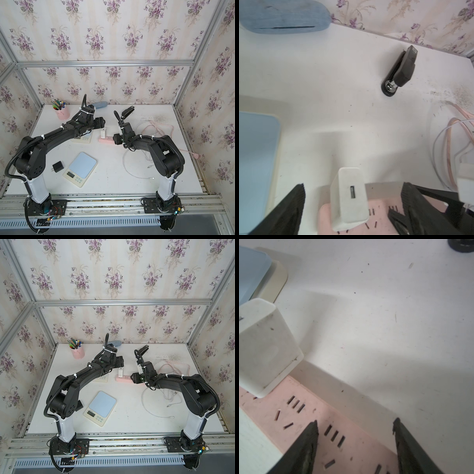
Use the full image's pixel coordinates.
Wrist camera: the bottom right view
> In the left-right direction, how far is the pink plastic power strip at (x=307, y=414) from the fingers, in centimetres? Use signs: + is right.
-4
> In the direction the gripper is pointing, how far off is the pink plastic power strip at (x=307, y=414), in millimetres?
11
